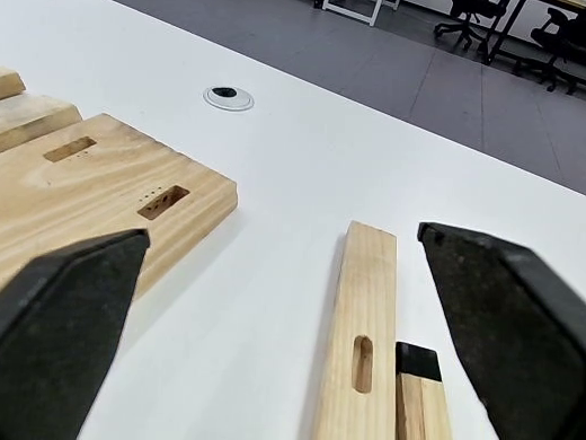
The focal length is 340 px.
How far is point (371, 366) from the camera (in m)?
0.169
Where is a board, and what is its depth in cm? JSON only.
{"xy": [356, 411], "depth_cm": 15.2}
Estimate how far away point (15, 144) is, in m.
0.246
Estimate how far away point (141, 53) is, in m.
0.411
